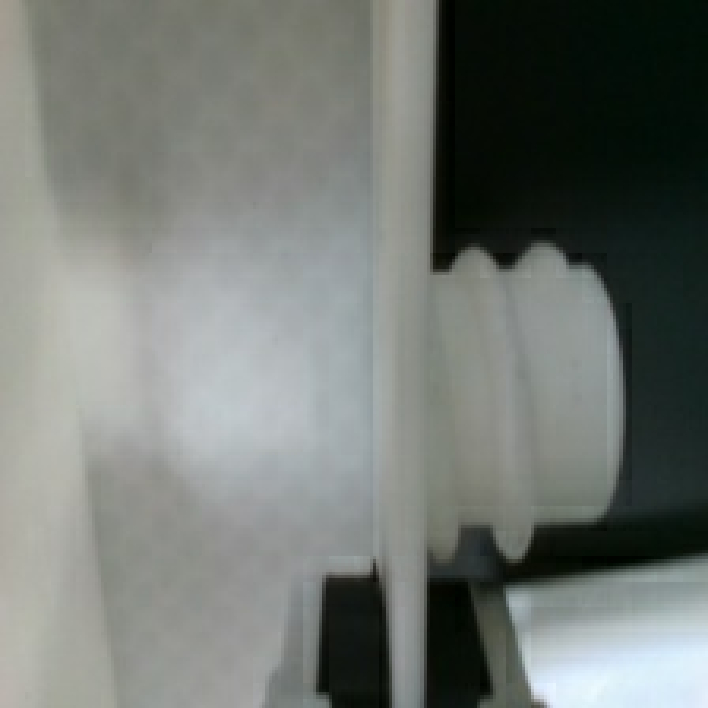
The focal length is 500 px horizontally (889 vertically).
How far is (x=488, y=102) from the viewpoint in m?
0.092

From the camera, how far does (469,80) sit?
0.298 ft

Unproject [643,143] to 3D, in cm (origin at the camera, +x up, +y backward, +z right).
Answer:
(2.2, -9.4, 5.3)

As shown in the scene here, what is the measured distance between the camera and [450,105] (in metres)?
0.092

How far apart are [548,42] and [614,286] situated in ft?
0.101

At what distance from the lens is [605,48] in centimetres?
9.0

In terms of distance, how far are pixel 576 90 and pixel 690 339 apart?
39mm

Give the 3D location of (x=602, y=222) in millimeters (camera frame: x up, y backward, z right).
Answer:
(14, -97, 47)

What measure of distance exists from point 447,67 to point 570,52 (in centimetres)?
2.2

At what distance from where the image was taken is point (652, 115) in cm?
9.3

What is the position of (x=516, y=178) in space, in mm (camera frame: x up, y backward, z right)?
(18, -95, 30)

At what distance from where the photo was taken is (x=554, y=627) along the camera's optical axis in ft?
0.341

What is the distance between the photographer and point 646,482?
108 mm

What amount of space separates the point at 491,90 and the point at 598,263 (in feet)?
0.097

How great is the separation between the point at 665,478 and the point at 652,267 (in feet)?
0.091

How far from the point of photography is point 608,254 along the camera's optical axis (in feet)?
0.322

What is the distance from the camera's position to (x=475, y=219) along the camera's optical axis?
0.096 meters

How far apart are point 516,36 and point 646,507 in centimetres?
6.4
